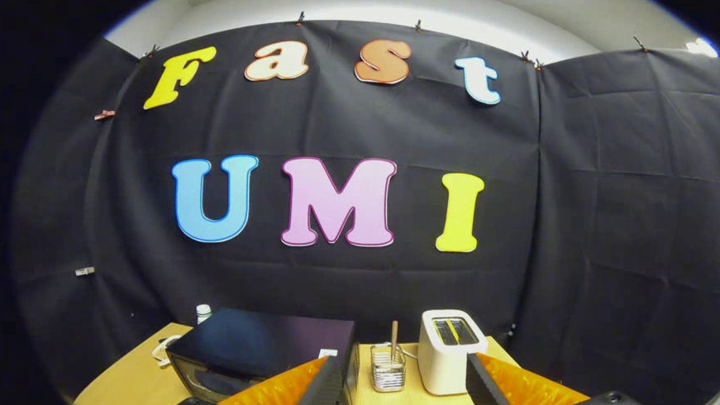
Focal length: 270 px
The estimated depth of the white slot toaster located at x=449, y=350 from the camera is 433 millimeters.
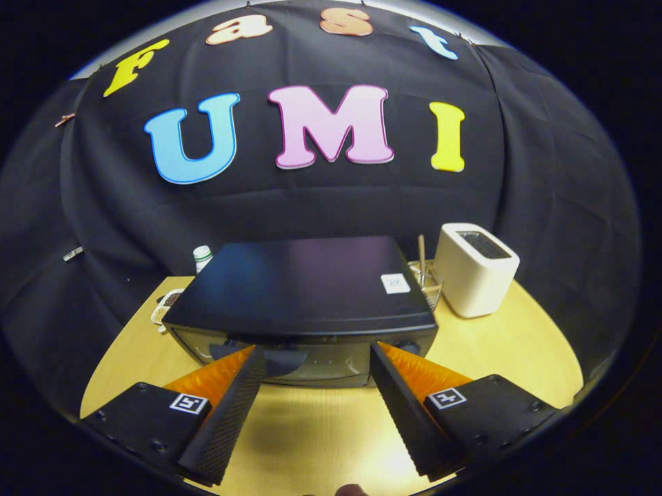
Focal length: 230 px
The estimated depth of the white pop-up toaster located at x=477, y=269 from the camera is 371 millimeters.
